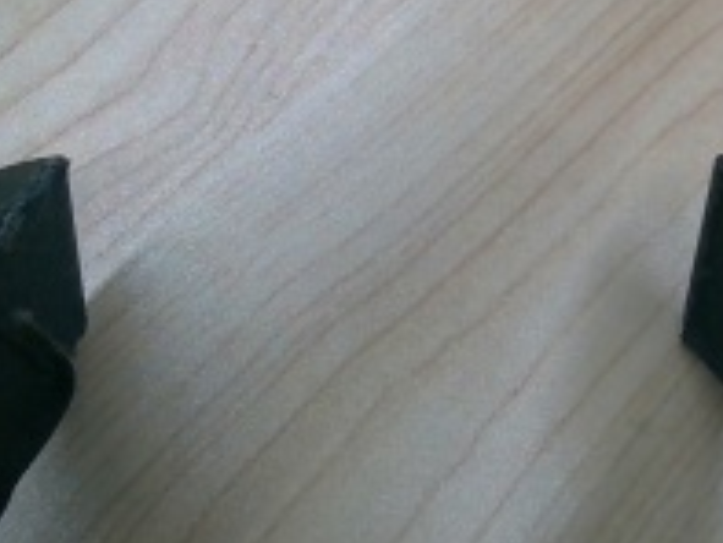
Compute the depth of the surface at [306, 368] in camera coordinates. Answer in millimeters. It's roughly 99 millimeters from the lens.
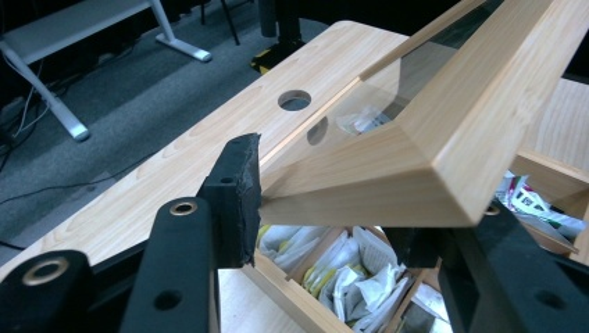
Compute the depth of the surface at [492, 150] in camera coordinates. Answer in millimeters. It's roughly 58 millimeters from the lens.
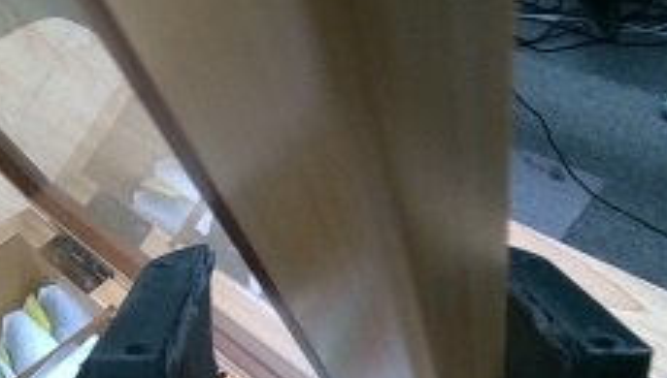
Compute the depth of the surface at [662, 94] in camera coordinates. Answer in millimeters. It's roughly 1577 millimeters from the lens.
